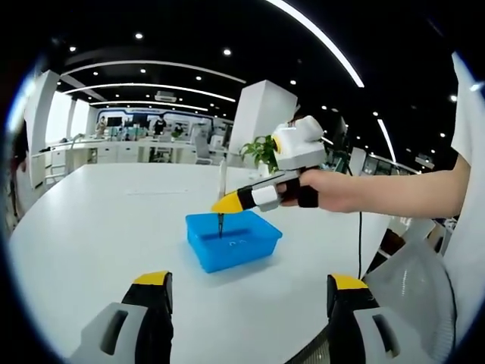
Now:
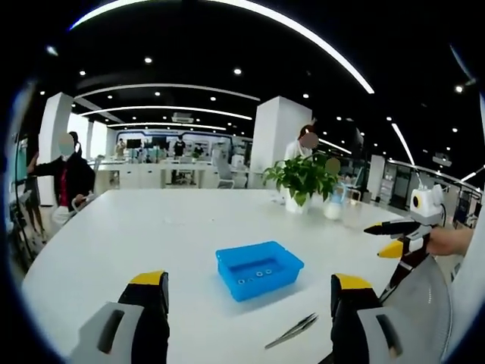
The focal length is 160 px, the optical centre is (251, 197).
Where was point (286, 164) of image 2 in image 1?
[267, 139]
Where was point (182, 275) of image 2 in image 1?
[148, 242]
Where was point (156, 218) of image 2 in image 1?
[128, 188]
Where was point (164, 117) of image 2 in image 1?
[147, 96]
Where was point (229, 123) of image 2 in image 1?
[211, 104]
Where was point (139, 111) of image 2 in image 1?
[123, 88]
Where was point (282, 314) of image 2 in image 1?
[258, 288]
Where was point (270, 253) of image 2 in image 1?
[245, 223]
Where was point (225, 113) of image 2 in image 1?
[209, 93]
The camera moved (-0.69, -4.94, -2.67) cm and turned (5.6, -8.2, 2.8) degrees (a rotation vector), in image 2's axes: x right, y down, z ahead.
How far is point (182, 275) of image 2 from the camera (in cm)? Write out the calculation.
Match in image 1: (148, 242)
Lens distortion: too large to triangulate
Depth ≈ 30.8 cm
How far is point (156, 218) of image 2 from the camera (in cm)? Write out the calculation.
Match in image 1: (128, 188)
Lens distortion: too large to triangulate
Depth ≈ 55.8 cm
